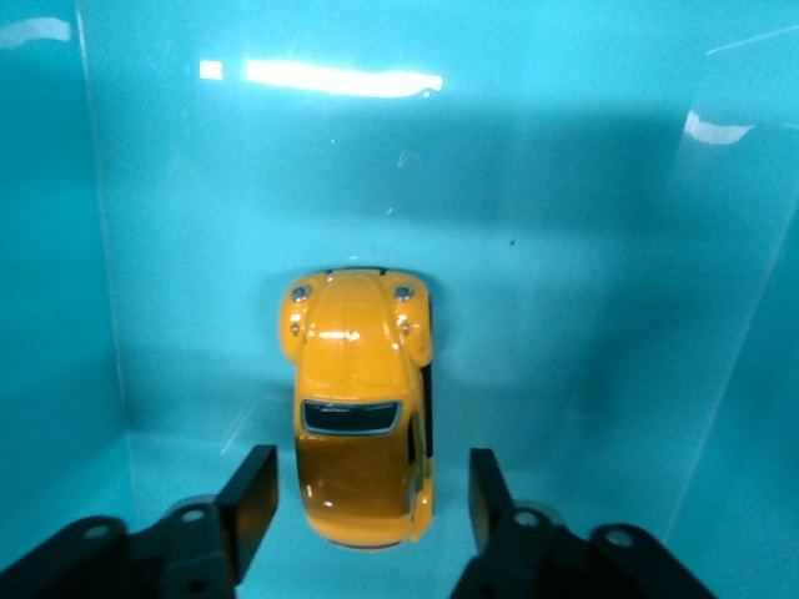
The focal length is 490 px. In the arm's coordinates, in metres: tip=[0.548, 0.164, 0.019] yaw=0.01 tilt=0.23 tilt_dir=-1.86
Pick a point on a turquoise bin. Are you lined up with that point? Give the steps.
Turquoise bin: pixel (587, 250)
Where the gripper would land: (373, 487)
Offset right in the picture ≈ 0.071 m
Offset up in the picture ≈ 0.077 m
Picture right, in the arm's axes = (cos(yaw), sin(yaw)) = (cos(0.01), sin(0.01)) = (1.000, 0.010)
Picture up, in the arm's axes = (-sin(yaw), cos(yaw)) = (-0.010, 1.000)
Move = offset right · picture right + offset up · picture up = 0.071 · (1.000, 0.010) + 0.077 · (-0.010, 1.000) = (0.070, 0.078) m
Goal = tip + move = (0.548, 0.164) + (0.070, 0.078) = (0.618, 0.242) m
Distance to move = √(0.070² + 0.078²) = 0.105 m
Lined up (within 0.02 m)? 0.105 ≥ 0.02, so no
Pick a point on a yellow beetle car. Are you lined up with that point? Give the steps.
Yellow beetle car: pixel (356, 413)
Where the gripper would land: (373, 487)
Offset right in the picture ≈ -0.002 m
Offset up in the picture ≈ 0.036 m
Picture right, in the arm's axes = (cos(yaw), sin(yaw)) = (cos(0.01), sin(0.01)) = (1.000, 0.010)
Picture up, in the arm's axes = (-sin(yaw), cos(yaw)) = (-0.010, 1.000)
Move = offset right · picture right + offset up · picture up = -0.002 · (1.000, 0.010) + 0.036 · (-0.010, 1.000) = (-0.002, 0.036) m
Goal = tip + move = (0.548, 0.164) + (-0.002, 0.036) = (0.546, 0.200) m
Distance to move = √((-0.002)² + 0.036²) = 0.036 m
Lined up (within 0.02 m)? 0.036 ≥ 0.02, so no
